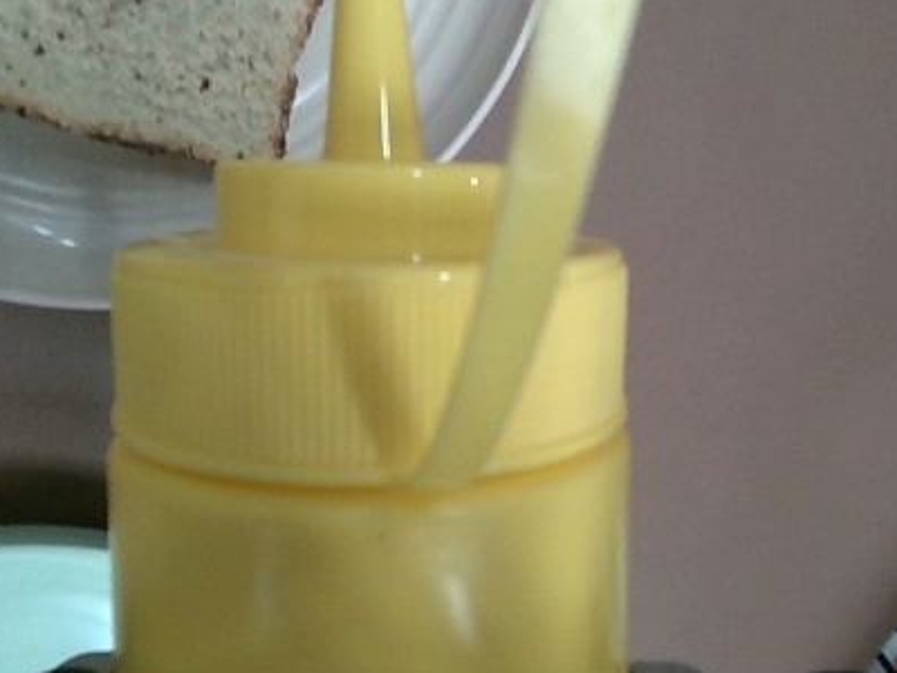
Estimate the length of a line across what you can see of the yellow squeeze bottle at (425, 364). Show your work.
Real size ≈ 5.1 cm
Opposite edges: (115, 364), (622, 364)
Size in pixels = 622 − 115 = 507 px
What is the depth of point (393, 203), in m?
0.082
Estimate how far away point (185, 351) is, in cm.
7.9
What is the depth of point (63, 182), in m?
0.212
